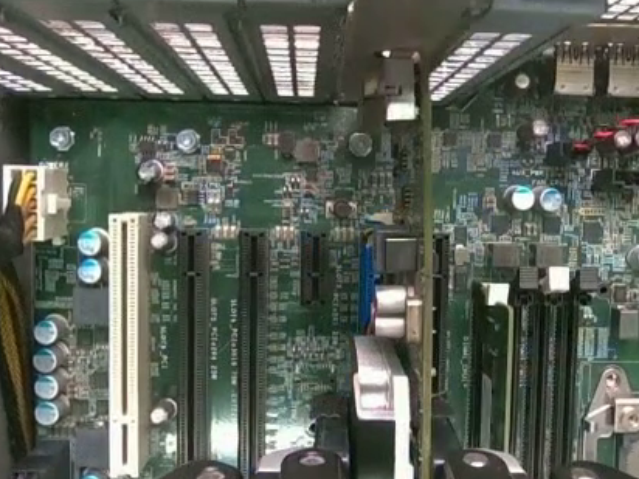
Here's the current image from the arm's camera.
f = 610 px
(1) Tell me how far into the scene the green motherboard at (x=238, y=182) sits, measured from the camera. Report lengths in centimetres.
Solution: 20.9 cm
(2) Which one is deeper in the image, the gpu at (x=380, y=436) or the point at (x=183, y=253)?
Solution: the point at (x=183, y=253)
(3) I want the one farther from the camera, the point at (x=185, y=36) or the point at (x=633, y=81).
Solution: the point at (x=633, y=81)
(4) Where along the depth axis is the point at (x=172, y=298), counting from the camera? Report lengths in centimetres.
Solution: 21.1 cm
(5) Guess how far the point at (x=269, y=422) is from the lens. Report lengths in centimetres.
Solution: 21.4 cm
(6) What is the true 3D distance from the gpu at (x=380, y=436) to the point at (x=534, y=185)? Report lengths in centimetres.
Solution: 12.5 cm
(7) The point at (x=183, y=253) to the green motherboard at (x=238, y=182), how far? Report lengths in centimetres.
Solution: 3.0 cm
